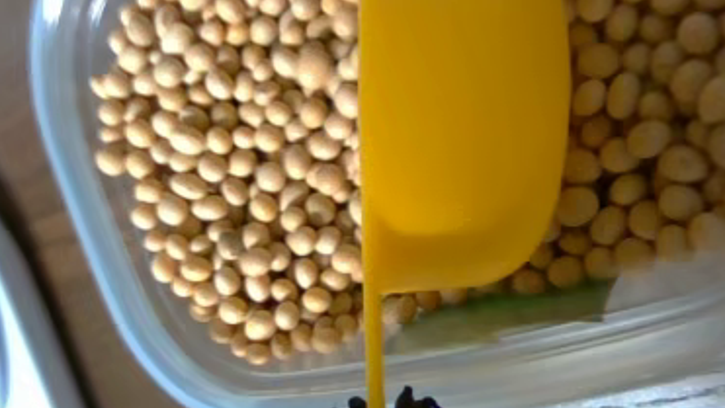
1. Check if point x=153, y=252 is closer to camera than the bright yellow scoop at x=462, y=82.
No.
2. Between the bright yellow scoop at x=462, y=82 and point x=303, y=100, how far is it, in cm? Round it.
~5 cm
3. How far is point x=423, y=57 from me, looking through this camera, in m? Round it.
Around 0.09 m.
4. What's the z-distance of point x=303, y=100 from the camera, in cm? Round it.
It's about 14 cm away.
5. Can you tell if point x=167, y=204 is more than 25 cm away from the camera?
No.
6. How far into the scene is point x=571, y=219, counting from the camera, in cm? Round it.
Depth: 12 cm.
